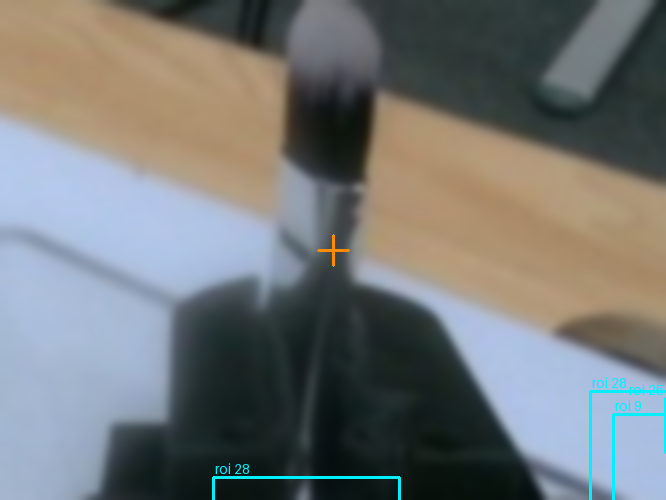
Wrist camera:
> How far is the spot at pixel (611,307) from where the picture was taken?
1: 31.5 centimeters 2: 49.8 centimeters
1
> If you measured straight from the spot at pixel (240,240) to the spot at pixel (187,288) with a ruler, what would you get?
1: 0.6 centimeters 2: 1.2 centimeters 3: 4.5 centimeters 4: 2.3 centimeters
4
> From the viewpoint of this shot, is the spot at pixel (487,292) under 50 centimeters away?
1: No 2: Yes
2
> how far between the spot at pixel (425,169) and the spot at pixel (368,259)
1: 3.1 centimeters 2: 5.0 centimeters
2
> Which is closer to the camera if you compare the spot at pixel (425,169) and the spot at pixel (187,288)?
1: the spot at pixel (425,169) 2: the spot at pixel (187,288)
2
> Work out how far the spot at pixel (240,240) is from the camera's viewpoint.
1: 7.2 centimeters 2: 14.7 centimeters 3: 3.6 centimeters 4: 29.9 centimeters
4
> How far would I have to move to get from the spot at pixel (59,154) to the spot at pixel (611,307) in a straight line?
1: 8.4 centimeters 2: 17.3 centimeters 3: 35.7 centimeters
2
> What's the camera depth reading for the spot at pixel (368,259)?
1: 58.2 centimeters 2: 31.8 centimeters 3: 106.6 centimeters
2
